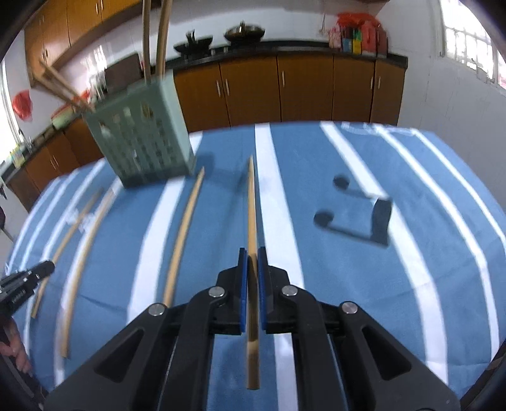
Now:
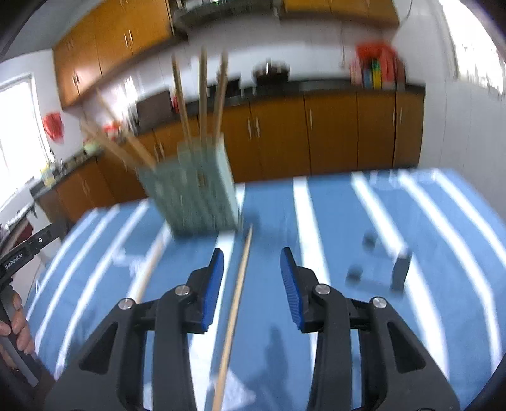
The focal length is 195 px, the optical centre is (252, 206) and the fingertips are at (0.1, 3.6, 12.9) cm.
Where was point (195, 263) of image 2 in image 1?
[142, 211]
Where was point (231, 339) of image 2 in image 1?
[173, 285]
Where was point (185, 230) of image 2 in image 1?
[134, 178]
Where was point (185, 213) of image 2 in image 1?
[133, 158]
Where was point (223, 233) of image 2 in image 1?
[173, 177]
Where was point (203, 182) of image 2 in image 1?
[148, 118]
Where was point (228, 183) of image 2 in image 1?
[178, 121]
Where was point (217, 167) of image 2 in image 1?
[163, 100]
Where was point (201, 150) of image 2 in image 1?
[146, 83]
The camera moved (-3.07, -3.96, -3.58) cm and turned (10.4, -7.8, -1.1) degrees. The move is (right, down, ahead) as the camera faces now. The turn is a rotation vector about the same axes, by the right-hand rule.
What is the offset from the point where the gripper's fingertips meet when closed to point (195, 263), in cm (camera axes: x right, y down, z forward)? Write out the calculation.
In image 1: (142, 211)
Lens distortion: too large to triangulate
Depth by eye ≈ 28.4 cm
Right of the camera ≈ -8.8 cm
Down from the camera ≈ 8.9 cm
Offset = (right, down, depth) − fingertips = (-8.8, 8.9, 28.4) − (0.1, 3.6, 12.9) = (-8.9, 5.3, 15.5) cm
Would closing now pinch that exact spot? no
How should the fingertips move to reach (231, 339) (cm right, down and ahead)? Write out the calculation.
In image 1: (173, 285)
Lens distortion: too large to triangulate
Depth by eye ≈ 17.9 cm
Right of the camera ≈ -2.3 cm
Down from the camera ≈ 14.8 cm
Offset = (right, down, depth) − fingertips = (-2.3, 14.8, 17.9) − (0.1, 3.6, 12.9) = (-2.4, 11.2, 5.0) cm
Would closing now pinch that exact spot? no
